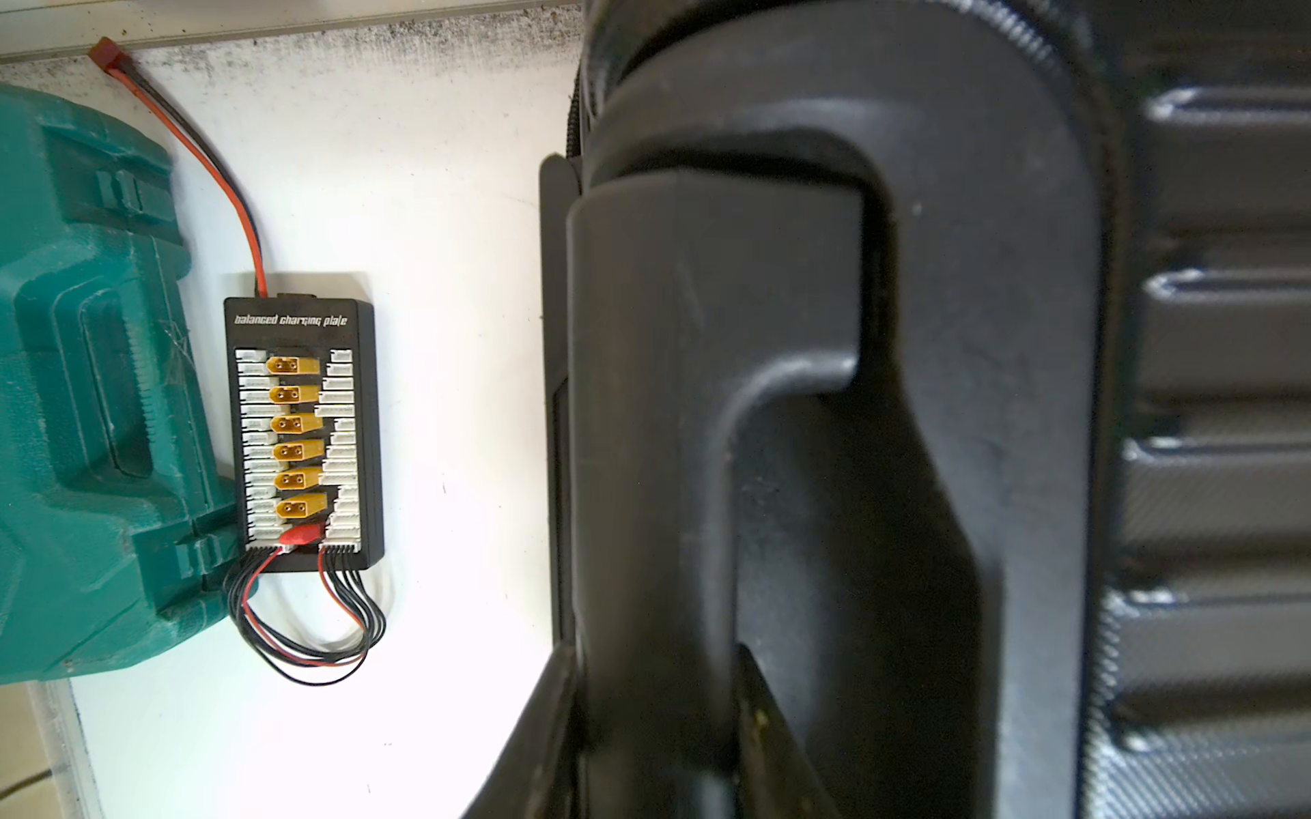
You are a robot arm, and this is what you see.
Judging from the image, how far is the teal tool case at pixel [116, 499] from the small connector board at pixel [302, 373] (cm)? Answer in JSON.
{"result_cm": 8.7}

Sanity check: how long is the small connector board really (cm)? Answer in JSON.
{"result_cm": 13.9}

